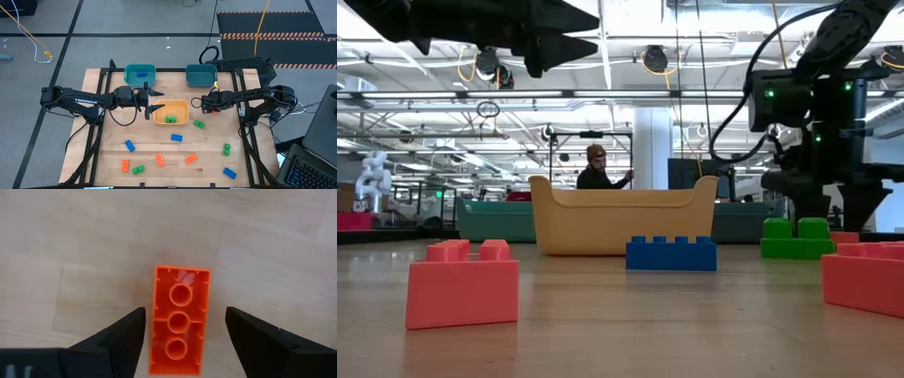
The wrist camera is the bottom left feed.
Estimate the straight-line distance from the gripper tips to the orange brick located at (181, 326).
2.1 centimeters
